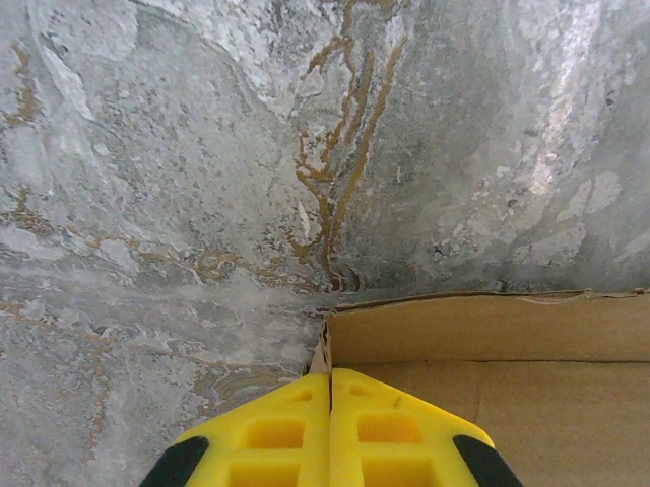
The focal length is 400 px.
Query: Where along the depth axis is the point at (520, 334), counting from the camera? Use centimetres. Leave out the unit.
Result: 12.4
Query: Please determine how far apart the point at (52, 85) and the point at (467, 161) are. Use centimetres. Leave out the unit.
Result: 9.3
Query: Judge whether the point at (228, 239) lies more than 20 centimeters away from the camera. Yes or no?
Result: no
Query: Tell me the distance from the viewpoint to the point at (429, 44). Use centimetres. Leave out the unit.
Result: 8.1
Query: how far the point at (281, 215) from the point at (520, 334)
Use centimetres. Leave out the unit.
Result: 8.4
Query: Depth to the point at (52, 85), please. Use centimetres. Leave out the unit.
Result: 8.1
